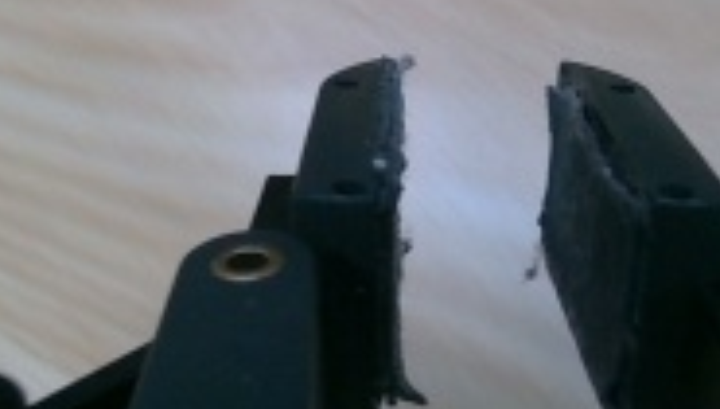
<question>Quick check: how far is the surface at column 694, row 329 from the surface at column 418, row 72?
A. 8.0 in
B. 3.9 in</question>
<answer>B</answer>
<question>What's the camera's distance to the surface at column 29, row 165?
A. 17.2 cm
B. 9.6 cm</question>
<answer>A</answer>
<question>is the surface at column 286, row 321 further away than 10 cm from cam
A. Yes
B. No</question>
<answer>B</answer>
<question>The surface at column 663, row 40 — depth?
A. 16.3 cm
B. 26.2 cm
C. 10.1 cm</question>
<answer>A</answer>
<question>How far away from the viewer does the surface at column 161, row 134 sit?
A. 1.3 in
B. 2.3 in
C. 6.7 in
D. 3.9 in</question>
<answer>C</answer>
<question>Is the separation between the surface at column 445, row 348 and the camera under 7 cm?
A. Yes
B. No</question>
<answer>B</answer>
